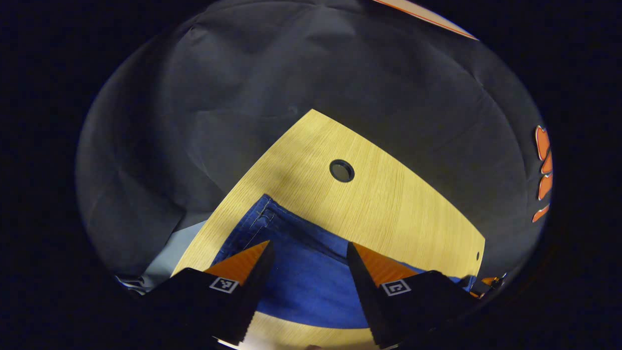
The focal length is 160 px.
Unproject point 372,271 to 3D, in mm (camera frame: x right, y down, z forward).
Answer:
(44, 78, 89)

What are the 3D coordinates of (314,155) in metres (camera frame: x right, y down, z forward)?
(0.009, -0.048, 0.341)

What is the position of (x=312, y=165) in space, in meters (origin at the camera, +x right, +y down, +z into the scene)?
(0.003, -0.022, 0.324)

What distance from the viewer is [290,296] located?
0.574ft

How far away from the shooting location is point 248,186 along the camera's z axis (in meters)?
0.256

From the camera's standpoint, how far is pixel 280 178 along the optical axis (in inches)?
11.22

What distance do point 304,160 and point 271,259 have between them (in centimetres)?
23.0

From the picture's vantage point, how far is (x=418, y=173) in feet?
1.300

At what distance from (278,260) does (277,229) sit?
55 mm

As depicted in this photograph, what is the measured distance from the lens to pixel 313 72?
0.291m

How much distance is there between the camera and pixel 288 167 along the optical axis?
0.305 metres

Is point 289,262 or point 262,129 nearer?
point 289,262

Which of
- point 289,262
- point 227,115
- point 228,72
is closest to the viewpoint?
point 289,262

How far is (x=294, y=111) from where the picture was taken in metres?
0.430

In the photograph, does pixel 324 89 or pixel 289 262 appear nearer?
pixel 289 262

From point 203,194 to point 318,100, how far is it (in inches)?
26.46

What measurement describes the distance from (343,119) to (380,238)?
33.6 cm

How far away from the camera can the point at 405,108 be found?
26.1cm

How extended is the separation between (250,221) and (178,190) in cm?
59.1

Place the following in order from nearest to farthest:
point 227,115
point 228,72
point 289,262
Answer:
1. point 289,262
2. point 228,72
3. point 227,115

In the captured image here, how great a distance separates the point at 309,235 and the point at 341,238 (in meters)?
0.058

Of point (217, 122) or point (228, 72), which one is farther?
point (217, 122)

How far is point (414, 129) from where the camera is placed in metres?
0.291
